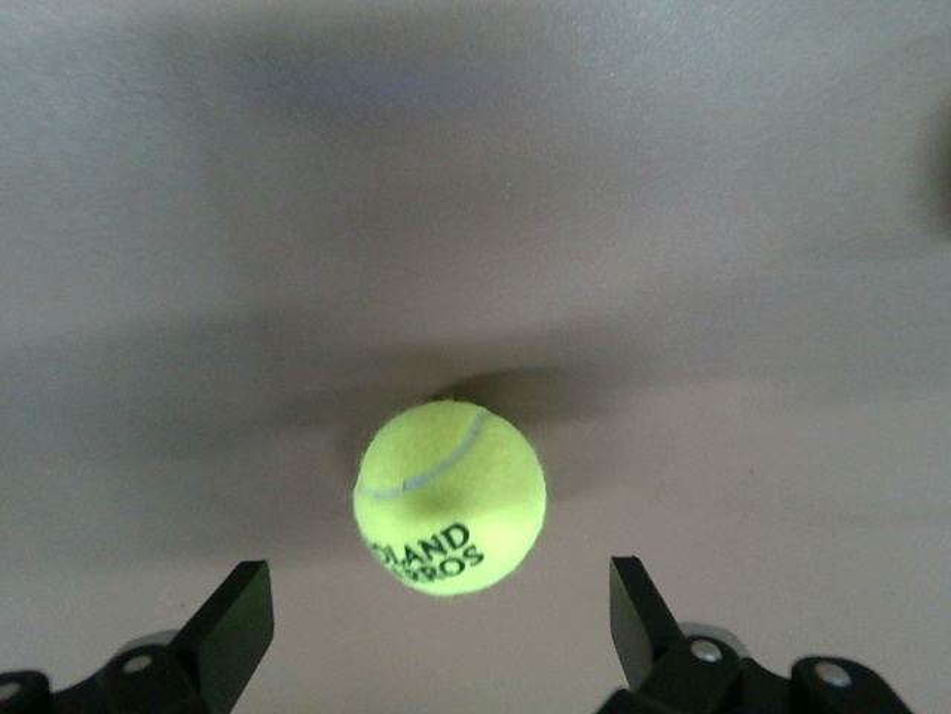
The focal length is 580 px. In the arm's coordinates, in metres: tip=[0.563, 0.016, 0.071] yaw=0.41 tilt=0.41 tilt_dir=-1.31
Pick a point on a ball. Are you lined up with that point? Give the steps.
Ball: at (450, 502)
Going straight down, the gripper lands at: (447, 523)
Offset right in the image ≈ 0.001 m
Offset up in the image ≈ 0.005 m
Image right, in the arm's axes = (cos(yaw), sin(yaw)) = (cos(0.41), sin(0.41)) = (0.917, 0.399)
Image up, in the arm's axes = (-sin(yaw), cos(yaw)) = (-0.399, 0.917)
Move = offset right × image right + offset up × image up = 0.001 × (0.917, 0.399) + 0.005 × (-0.399, 0.917) = (-0.001, 0.005) m
Target = tip + move = (0.563, 0.016) + (-0.001, 0.005) = (0.562, 0.021) m
Distance to move = √((-0.001)² + 0.005²) = 0.005 m
Lined up (within 0.02 m)? 0.005 < 0.02, so yes
